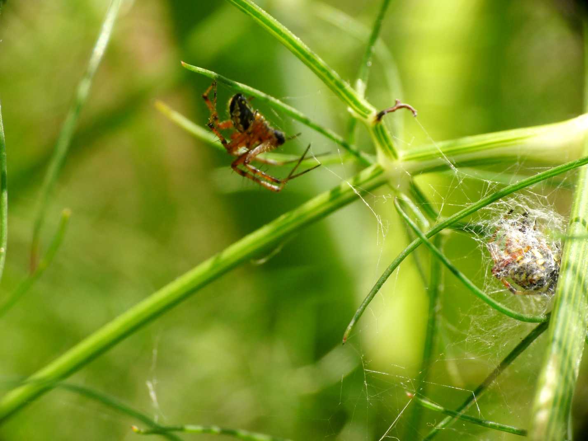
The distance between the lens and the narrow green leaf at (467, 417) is 4.5 centimetres.
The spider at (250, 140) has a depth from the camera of 5.7 centimetres.
